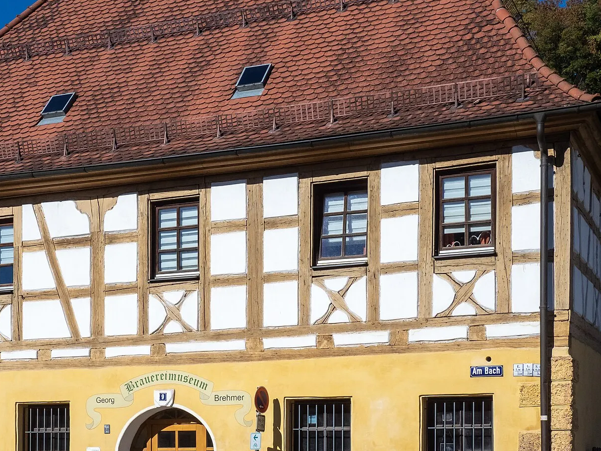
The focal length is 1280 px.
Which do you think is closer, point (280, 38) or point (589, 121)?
point (589, 121)

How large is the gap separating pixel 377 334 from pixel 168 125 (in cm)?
481

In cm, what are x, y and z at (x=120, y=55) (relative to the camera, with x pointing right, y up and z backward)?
(-319, 301, -2245)

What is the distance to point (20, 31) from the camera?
24322mm

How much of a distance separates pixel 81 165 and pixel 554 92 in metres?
7.18

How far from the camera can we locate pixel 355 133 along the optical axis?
58.2 feet

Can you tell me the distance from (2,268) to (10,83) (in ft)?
13.6

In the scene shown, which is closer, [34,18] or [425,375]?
[425,375]

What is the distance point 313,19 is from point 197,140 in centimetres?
328

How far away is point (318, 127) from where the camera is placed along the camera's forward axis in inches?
723

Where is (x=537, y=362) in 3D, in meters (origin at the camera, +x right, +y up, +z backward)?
(3.08, -1.79, -16.90)

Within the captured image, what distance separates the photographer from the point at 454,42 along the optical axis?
18982mm

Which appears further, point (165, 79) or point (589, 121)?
point (165, 79)

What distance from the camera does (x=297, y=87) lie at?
19621 millimetres

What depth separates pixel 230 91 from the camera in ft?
66.1

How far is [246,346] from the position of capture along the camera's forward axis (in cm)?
1862

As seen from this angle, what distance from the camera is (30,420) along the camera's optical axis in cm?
2022

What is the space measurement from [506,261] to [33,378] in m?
7.73

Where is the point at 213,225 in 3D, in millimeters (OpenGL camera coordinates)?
(-1289, 0, -19023)

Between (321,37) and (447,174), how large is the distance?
3.97m

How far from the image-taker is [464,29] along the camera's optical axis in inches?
754
